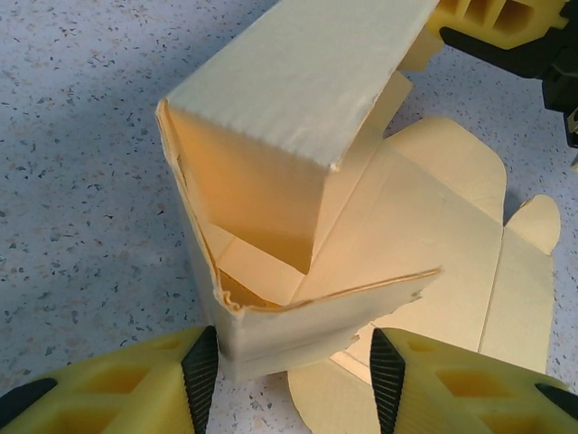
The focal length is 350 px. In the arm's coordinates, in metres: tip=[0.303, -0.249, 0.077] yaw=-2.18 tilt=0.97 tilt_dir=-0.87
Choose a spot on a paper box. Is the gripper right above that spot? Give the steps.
Paper box: at (272, 130)
Where the gripper would land: (239, 360)
Error right in the picture ≈ -0.020 m (as if seen from straight overhead; perspective puts the point's pixel right of the landing spot)
Error up in the picture ≈ 0.035 m
Picture right, in the arm's axes = (cos(yaw), sin(yaw)) = (cos(-2.18), sin(-2.18)) = (-0.572, -0.820)
Picture up, in the arm's axes = (-sin(yaw), cos(yaw)) = (0.820, -0.572)
Move = error right * picture right + error up * picture up = -0.020 * (-0.572, -0.820) + 0.035 * (0.820, -0.572) = (0.040, -0.004) m
Goal = tip + move = (0.303, -0.249) + (0.040, -0.004) = (0.343, -0.253) m
Length of the move = sqrt(0.040^2 + (-0.004)^2) = 0.040 m
Lined up (within 0.02 m)? 0.040 >= 0.02, so no
